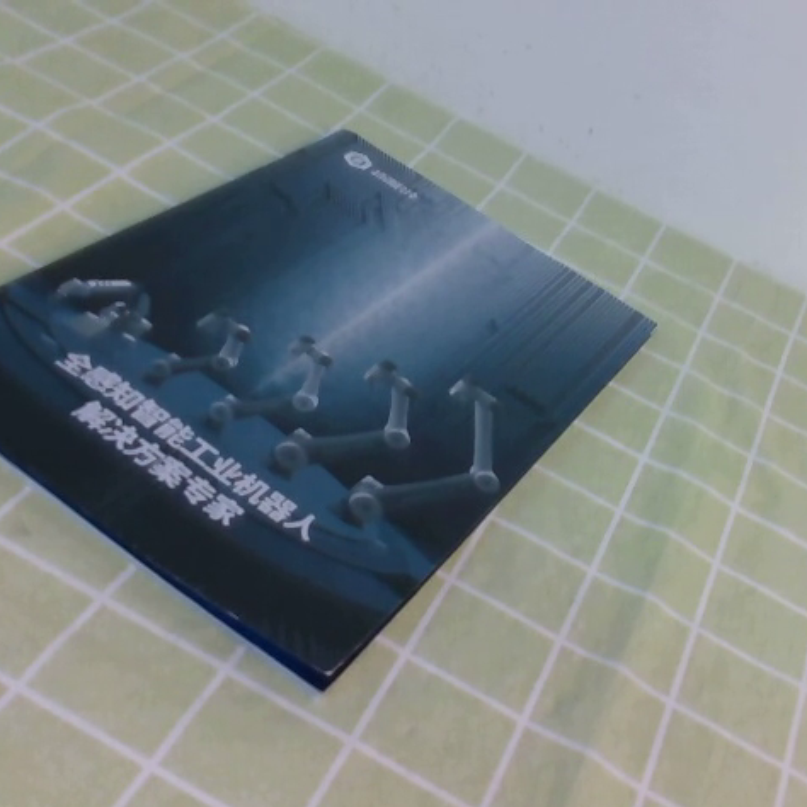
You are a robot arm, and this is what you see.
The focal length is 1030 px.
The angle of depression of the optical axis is 43°.
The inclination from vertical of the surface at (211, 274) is 90°.
